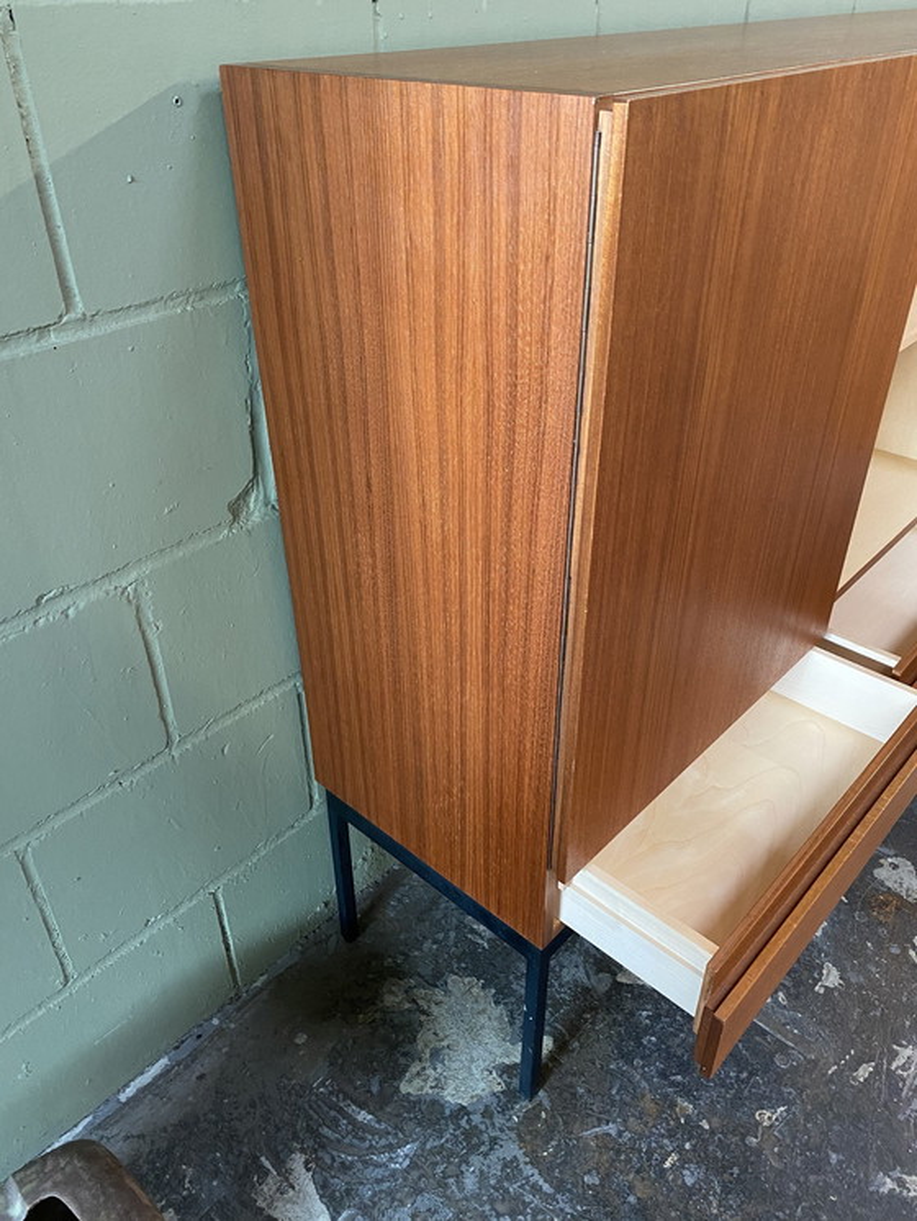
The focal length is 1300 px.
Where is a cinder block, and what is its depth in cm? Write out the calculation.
Location: (174, 829)
Opposite edges: (56, 917), (298, 737)
Size in the image = sqrt((298 - 56)**2 + (917 - 737)**2) = 302 px
Real size ~ 35.7 cm
Depth = focal length * real size / size in the image = 1300 * 35.7 / 302 = 153.7 cm
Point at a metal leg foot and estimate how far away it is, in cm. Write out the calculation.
Location: (534, 1020)
Opposite edges: (528, 1097), (539, 950)
Size in the image = sqrt((539 - 528)**2 + (1097 - 950)**2) = 147 px
Real size ~ 17.3 cm
Depth = focal length * real size / size in the image = 1300 * 17.3 / 147 = 153.0 cm
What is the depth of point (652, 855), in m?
1.448
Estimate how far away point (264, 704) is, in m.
1.574
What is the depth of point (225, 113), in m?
1.244
